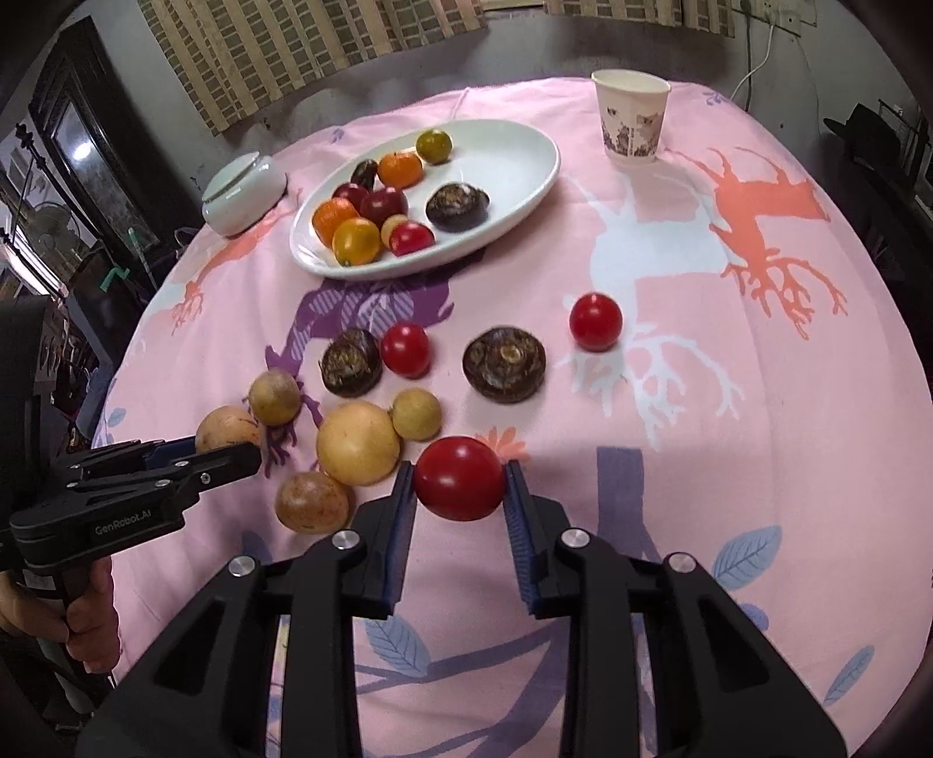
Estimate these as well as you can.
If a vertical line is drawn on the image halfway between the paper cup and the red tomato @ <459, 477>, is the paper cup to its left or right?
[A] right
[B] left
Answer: [A] right
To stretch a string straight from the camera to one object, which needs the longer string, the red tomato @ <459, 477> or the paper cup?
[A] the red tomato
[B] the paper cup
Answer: [B] the paper cup
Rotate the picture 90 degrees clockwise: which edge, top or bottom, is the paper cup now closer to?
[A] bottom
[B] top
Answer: [A] bottom
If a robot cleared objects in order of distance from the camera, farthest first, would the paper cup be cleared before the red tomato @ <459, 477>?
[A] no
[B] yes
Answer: [B] yes
